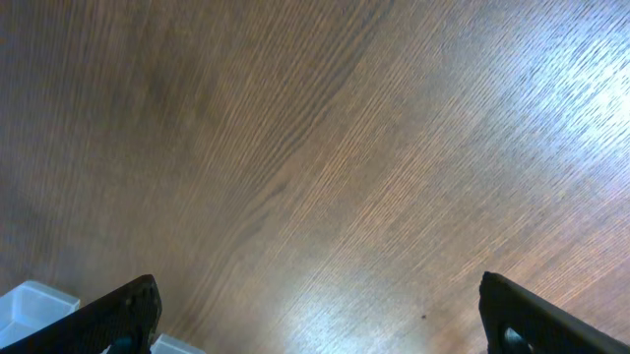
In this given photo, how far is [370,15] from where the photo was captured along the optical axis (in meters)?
0.21

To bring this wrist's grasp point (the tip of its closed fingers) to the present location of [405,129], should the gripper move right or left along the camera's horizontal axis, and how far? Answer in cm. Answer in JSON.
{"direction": "right", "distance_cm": 7.1}

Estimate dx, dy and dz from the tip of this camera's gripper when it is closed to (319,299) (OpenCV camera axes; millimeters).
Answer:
(8, 94, 237)

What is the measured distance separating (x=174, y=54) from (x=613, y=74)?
0.31 metres

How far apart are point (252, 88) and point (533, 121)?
0.21 meters

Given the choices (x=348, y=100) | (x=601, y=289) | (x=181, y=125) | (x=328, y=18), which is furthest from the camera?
(x=601, y=289)

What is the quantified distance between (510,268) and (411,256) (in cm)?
9.0

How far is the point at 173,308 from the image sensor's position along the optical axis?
0.36 metres

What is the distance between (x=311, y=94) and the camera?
0.24 metres

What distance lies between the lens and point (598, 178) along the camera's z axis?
0.806 ft

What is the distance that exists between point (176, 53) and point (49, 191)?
201mm

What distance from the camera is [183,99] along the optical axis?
0.830 feet

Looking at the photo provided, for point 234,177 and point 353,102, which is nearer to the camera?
point 353,102

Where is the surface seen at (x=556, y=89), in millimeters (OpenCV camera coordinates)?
(171, -60, 221)

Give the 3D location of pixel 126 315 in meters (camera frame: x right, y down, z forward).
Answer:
(-0.048, 0.036, 0.082)

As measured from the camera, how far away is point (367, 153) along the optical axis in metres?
0.26

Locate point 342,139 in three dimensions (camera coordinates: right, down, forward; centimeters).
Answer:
(2.4, -2.9, 25.3)

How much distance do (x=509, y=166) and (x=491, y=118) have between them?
4.4cm

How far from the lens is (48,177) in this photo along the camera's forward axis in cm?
30.1

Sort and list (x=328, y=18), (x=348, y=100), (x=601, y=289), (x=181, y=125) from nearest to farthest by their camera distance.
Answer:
(x=328, y=18) < (x=348, y=100) < (x=181, y=125) < (x=601, y=289)

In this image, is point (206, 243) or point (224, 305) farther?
point (224, 305)

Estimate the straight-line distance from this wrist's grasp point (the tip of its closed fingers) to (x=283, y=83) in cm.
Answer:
17.9

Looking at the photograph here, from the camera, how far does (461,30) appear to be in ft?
0.69

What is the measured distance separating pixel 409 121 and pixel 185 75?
175 mm

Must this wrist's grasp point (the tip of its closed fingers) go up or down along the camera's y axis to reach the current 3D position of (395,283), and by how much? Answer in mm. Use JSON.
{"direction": "down", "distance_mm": 71}

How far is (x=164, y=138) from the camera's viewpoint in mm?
269

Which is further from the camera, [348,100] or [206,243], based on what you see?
[206,243]
